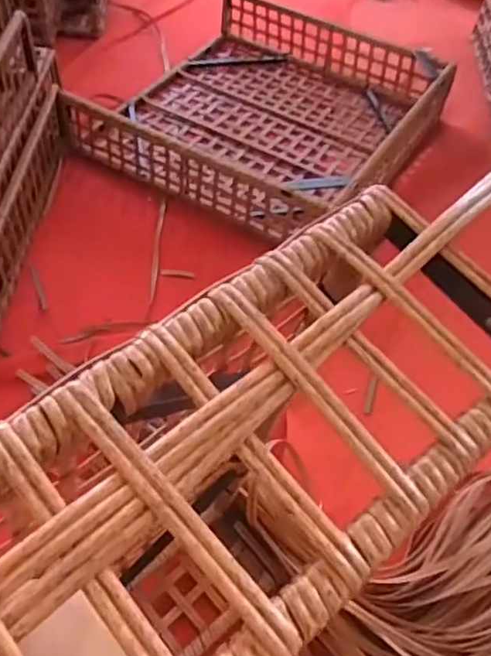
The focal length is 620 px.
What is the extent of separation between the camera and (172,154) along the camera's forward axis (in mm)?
1217

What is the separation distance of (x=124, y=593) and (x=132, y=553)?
1.4 cm

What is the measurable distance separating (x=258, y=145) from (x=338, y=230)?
3.814ft

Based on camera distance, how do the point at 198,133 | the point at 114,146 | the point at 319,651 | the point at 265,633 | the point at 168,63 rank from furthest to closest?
the point at 168,63
the point at 198,133
the point at 114,146
the point at 319,651
the point at 265,633

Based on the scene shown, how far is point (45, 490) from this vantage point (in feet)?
0.736

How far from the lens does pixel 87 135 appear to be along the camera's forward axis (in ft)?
4.254

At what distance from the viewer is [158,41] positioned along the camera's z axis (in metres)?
1.660

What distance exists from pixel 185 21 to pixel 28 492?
175.3 centimetres

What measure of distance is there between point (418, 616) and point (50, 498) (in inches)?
28.29

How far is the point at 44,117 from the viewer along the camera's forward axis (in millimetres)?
1222

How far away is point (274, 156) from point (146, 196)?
31.0 cm

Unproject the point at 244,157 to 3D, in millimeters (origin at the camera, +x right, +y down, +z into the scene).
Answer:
(-2, -378, 1383)

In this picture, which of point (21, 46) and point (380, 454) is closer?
point (380, 454)

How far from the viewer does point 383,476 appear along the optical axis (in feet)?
0.817

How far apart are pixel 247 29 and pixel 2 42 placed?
0.776m

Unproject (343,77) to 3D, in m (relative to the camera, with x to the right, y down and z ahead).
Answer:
(0.251, -0.639, 1.602)

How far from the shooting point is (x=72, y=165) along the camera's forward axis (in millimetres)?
1307

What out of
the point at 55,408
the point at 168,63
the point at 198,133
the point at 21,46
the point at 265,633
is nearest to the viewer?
the point at 265,633

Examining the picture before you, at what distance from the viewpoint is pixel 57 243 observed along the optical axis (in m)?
1.191

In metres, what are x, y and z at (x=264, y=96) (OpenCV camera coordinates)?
(0.048, -0.571, 1.543)

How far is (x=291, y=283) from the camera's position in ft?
0.955

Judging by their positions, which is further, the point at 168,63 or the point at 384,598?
the point at 168,63

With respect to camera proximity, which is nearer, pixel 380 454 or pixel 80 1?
pixel 380 454
